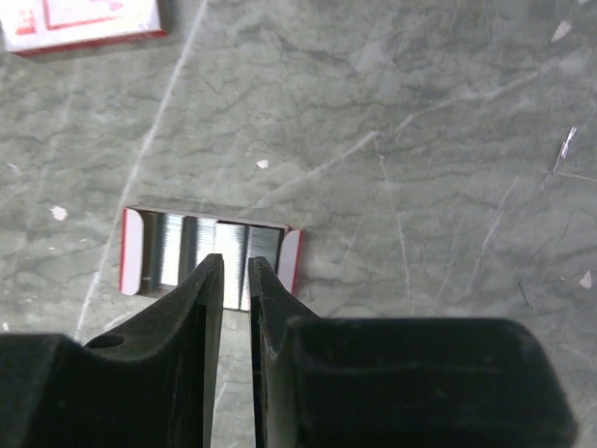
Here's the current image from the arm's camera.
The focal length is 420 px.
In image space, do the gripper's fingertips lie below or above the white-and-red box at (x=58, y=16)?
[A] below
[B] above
[A]
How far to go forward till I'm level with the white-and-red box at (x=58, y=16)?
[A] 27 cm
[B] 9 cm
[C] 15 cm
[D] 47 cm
[B]
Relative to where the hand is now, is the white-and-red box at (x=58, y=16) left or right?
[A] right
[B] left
[B]
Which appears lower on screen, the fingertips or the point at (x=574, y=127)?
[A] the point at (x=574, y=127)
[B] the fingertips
[B]
